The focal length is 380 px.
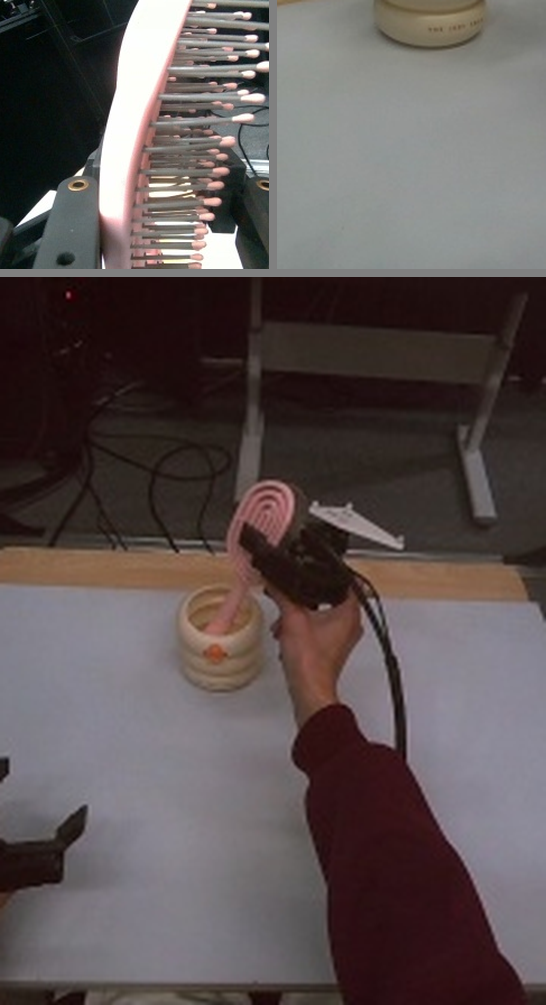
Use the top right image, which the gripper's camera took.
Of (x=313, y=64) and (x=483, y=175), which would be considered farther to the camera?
(x=313, y=64)

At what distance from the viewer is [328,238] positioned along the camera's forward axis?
185 mm

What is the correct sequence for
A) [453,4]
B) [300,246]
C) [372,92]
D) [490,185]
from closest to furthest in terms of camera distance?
[300,246] → [490,185] → [372,92] → [453,4]

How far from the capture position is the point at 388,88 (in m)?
0.28

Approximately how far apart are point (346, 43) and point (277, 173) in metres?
0.16

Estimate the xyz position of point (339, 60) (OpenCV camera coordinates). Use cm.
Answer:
(-6.0, -6.1, 31.0)

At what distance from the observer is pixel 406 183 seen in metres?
0.21

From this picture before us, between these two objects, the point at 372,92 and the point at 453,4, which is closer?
the point at 372,92

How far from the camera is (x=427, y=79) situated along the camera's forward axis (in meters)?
0.29

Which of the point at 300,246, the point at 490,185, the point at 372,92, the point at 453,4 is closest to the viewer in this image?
the point at 300,246

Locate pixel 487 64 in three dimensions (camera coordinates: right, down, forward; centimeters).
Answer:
(6.1, -5.7, 31.0)

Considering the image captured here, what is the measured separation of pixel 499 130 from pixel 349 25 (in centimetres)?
19.1

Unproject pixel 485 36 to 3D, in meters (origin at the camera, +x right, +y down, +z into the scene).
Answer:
(0.067, -0.089, 0.347)

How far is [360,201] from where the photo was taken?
0.20m

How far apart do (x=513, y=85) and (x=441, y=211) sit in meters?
0.13

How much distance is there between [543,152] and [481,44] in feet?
0.44

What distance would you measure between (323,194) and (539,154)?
0.422ft

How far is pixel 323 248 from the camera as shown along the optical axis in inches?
7.10

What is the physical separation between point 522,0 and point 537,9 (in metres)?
0.02

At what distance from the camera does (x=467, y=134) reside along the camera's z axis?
9.61 inches

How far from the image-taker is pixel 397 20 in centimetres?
31.2

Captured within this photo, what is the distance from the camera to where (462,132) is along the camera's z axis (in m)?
0.25

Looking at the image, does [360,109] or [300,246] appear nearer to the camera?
[300,246]
